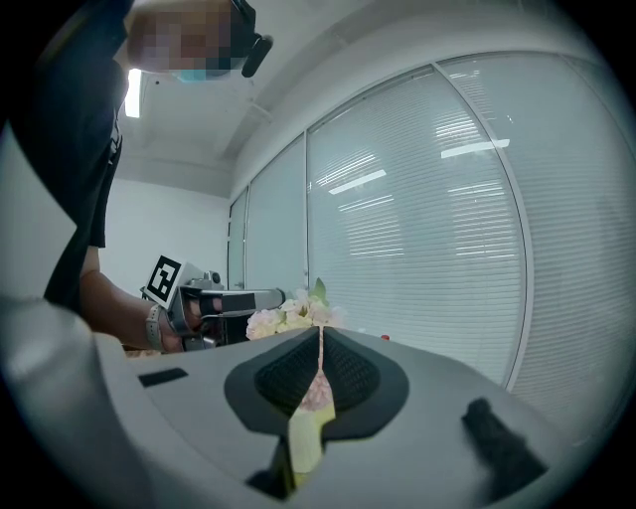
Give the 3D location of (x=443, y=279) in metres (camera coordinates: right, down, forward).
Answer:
(0.501, 0.100, 0.500)

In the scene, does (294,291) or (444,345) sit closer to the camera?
(444,345)

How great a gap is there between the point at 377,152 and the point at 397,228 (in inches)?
17.71

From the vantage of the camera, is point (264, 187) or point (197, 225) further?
point (197, 225)

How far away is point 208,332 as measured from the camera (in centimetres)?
16.3

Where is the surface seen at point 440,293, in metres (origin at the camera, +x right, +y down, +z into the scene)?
(0.494, 0.158, 0.504)

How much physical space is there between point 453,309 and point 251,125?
3.215m

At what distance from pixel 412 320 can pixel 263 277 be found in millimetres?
1270

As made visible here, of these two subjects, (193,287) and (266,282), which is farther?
(266,282)

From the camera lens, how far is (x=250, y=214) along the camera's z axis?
172.1 centimetres

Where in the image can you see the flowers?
(291,316)

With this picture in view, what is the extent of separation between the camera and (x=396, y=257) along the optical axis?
642 mm

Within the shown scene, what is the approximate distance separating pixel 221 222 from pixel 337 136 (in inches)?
95.33

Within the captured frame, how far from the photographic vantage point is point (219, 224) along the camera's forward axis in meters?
2.350

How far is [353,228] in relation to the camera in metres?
0.797

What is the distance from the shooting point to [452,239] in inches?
18.96

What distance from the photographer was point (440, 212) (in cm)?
51.2

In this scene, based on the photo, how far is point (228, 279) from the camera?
7.690 feet
